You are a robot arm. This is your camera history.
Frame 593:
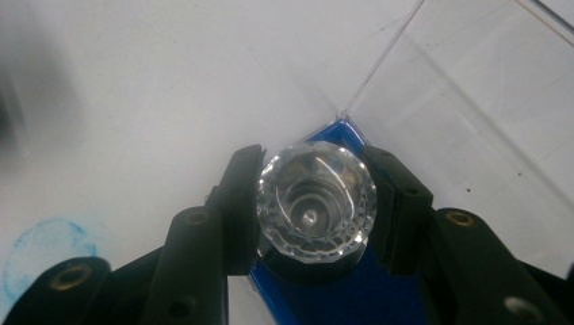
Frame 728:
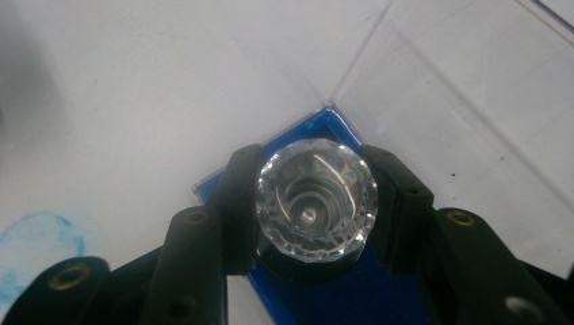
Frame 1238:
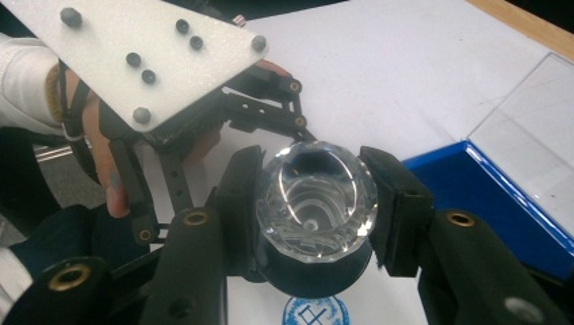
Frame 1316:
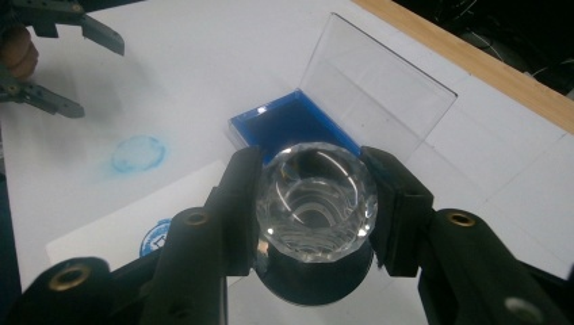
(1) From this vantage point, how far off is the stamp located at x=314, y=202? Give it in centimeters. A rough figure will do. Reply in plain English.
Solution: Along the camera's viewing axis, the stamp located at x=314, y=202 is 9 centimetres out.
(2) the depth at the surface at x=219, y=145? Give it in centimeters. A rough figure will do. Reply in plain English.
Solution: The surface at x=219, y=145 is at a depth of 29 centimetres.
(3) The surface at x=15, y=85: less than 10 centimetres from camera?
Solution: nope
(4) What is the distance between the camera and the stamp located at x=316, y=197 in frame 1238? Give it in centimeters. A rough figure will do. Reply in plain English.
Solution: The distance between the lens and the stamp located at x=316, y=197 in frame 1238 is 9 centimetres.
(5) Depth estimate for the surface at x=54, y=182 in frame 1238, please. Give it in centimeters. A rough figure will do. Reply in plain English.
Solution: The estimated depth of the surface at x=54, y=182 in frame 1238 from the camera is 107 centimetres.
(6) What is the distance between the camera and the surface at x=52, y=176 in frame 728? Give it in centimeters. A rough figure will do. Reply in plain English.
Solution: From where the picture was taken, the surface at x=52, y=176 in frame 728 is about 17 centimetres away.
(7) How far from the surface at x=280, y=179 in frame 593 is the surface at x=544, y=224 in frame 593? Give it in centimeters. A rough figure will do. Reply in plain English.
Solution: The vector from the surface at x=544, y=224 in frame 593 to the surface at x=280, y=179 in frame 593 has a length of 15 centimetres.
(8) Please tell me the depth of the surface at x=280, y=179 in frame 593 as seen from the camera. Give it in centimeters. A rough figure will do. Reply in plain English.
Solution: The surface at x=280, y=179 in frame 593 appears at a camera distance of 9 centimetres.
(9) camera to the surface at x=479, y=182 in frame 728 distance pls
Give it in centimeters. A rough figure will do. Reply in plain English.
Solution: The camera sees the surface at x=479, y=182 in frame 728 at a depth of 16 centimetres.
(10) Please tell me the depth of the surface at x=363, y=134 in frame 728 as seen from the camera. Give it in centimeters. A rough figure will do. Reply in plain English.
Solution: From where the picture was taken, the surface at x=363, y=134 in frame 728 is about 17 centimetres away.
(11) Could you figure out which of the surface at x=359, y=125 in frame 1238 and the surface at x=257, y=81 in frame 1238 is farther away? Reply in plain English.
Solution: Of the pair the surface at x=359, y=125 in frame 1238 and the surface at x=257, y=81 in frame 1238, the one farther out is the surface at x=359, y=125 in frame 1238.
